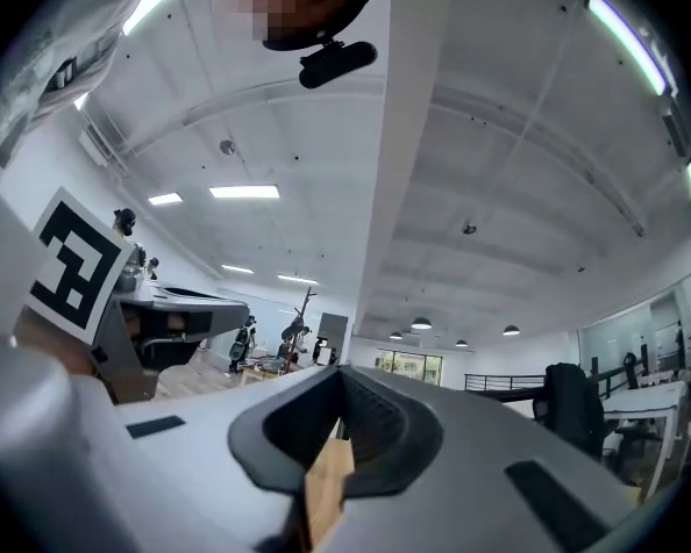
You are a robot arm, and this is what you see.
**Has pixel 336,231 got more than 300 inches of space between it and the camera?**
no

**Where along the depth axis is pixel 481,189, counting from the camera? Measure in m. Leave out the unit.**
2.140

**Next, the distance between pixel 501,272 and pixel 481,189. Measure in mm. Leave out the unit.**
2416

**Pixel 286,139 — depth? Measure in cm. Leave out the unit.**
211.2

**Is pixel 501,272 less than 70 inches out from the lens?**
no

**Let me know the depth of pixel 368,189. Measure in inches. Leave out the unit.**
106.7

